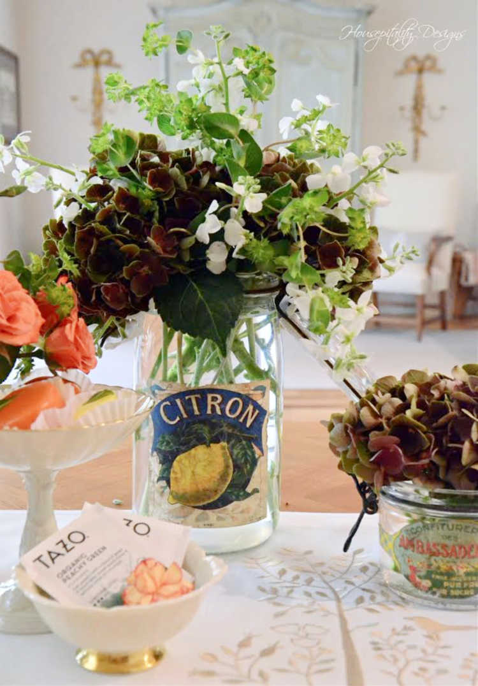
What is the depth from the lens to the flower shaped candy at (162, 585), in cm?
57.3
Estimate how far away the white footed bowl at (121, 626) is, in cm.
55.9
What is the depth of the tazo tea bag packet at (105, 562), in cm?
60.3
